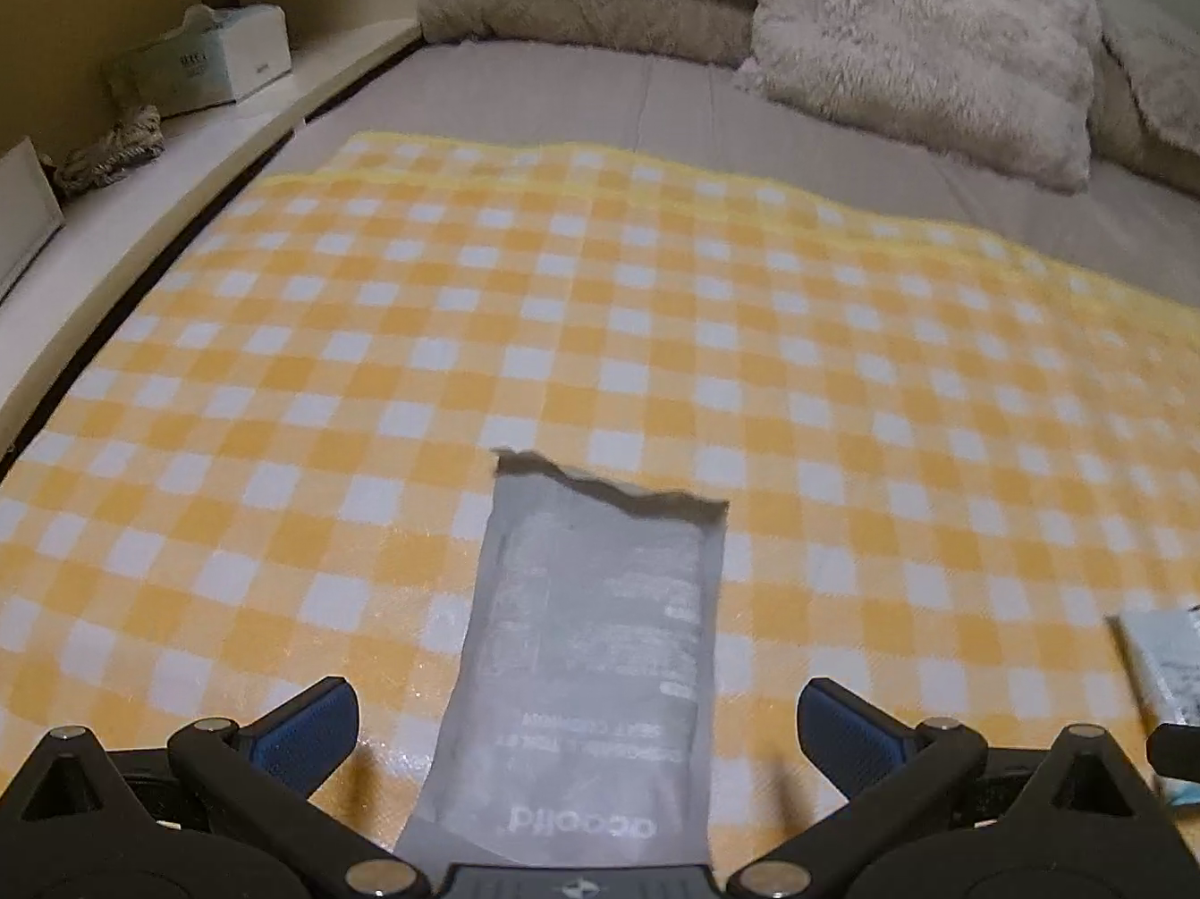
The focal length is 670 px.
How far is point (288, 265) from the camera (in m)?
0.295
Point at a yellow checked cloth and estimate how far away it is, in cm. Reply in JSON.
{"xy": [964, 446], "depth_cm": 25.6}
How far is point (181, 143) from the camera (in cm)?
37.6
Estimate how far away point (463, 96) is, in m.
0.461
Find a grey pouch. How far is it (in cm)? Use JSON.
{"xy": [577, 728], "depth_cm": 15.2}
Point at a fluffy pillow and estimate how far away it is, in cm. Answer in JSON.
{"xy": [929, 11], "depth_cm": 38.5}
